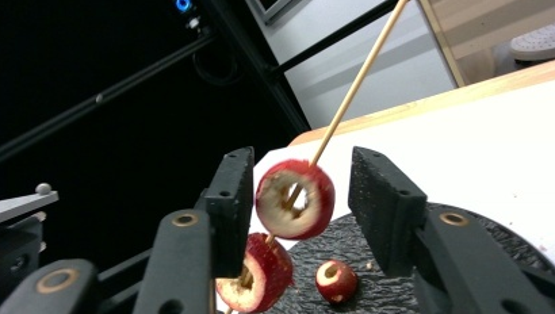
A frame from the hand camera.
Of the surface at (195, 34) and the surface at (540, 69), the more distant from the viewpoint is the surface at (195, 34).
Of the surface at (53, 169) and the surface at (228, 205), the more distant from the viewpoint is the surface at (53, 169).
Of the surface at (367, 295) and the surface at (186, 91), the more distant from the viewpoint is the surface at (186, 91).
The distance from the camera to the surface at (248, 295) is 112 mm.
